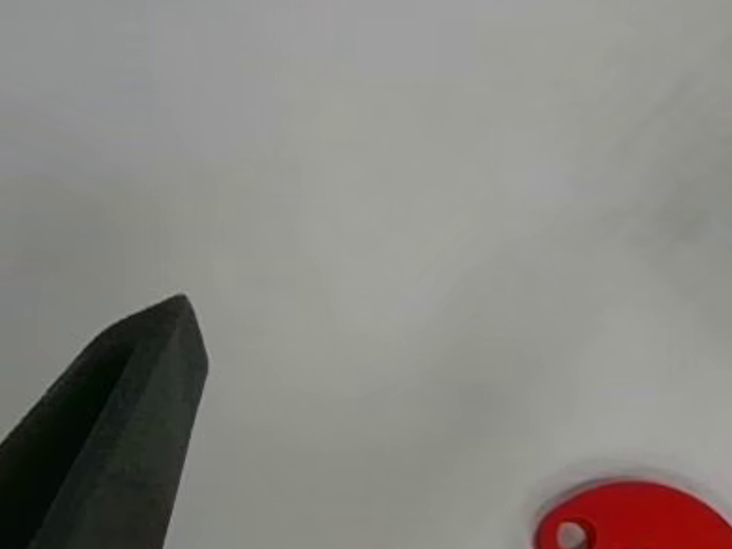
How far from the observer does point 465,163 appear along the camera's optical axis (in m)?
0.333

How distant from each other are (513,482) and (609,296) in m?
0.057

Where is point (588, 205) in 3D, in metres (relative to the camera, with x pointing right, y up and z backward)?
(0.062, 0.019, -0.330)

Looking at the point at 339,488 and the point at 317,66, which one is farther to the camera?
the point at 317,66

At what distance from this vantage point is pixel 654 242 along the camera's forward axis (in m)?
0.327

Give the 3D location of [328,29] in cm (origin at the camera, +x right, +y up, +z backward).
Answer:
(-0.8, 6.6, -34.4)

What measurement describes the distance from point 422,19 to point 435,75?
0.017 metres

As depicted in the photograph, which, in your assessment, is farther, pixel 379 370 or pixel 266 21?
pixel 266 21

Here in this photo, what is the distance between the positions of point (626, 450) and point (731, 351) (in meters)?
0.041

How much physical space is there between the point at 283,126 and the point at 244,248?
35mm

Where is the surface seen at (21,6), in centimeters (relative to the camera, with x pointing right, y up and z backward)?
(-8.8, 6.9, -34.6)

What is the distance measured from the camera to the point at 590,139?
0.335m

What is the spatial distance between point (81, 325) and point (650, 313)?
0.481ft

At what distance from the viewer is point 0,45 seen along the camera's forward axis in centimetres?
34.2

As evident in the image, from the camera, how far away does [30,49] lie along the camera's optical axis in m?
0.342

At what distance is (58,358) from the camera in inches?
12.46

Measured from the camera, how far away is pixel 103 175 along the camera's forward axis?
0.331 meters

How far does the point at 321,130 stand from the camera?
0.335 meters

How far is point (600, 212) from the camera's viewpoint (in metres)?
0.329

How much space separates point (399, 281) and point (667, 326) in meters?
0.073
